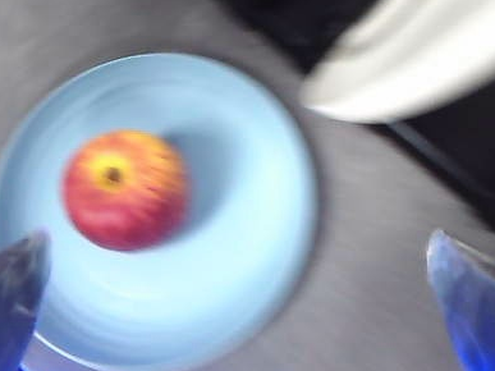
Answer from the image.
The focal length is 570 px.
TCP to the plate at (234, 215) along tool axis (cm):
21.2
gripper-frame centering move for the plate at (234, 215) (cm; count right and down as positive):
[-0.5, 10.9]
